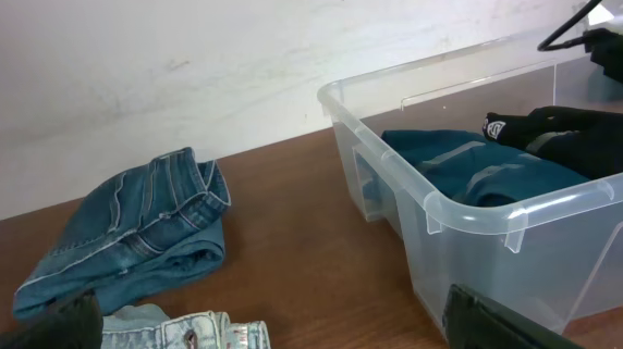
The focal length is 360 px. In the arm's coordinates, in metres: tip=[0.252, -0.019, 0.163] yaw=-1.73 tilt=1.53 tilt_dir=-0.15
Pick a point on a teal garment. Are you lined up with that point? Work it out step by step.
Teal garment: at (486, 174)
Where the gripper would land, going straight down: below the image
Gap right in the image ≈ 0.150 m
Gap up in the image ≈ 0.177 m
Image right, in the arm's axes = (cos(yaw), sin(yaw)) = (cos(-1.73), sin(-1.73)) = (-0.159, -0.987)
Image up, in the arm's axes = (-sin(yaw), cos(yaw)) = (0.987, -0.159)
Move = gap right × image right + gap up × image up = 0.150 × (-0.159, -0.987) + 0.177 × (0.987, -0.159) = (0.151, -0.176) m
Target = tip + move = (0.252, -0.019) + (0.151, -0.176) = (0.403, -0.195) m
Distance to move = √(0.151² + (-0.176)²) = 0.232 m
Lined up (within 0.02 m)? 0.232 ≥ 0.02, so no
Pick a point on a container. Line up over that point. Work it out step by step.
Container: at (532, 250)
Where the gripper would land, going straight down: below the image
Gap right in the image ≈ 0.121 m
Gap up in the image ≈ 0.076 m
Image right, in the arm's axes = (cos(yaw), sin(yaw)) = (cos(-1.73), sin(-1.73)) = (-0.159, -0.987)
Image up, in the arm's axes = (-sin(yaw), cos(yaw)) = (0.987, -0.159)
Move = gap right × image right + gap up × image up = 0.121 × (-0.159, -0.987) + 0.076 × (0.987, -0.159) = (0.056, -0.132) m
Target = tip + move = (0.252, -0.019) + (0.056, -0.132) = (0.308, -0.151) m
Distance to move = √(0.056² + (-0.132)²) = 0.143 m
Lined up to begin with (within 0.02 m)? 0.143 ≥ 0.02, so no
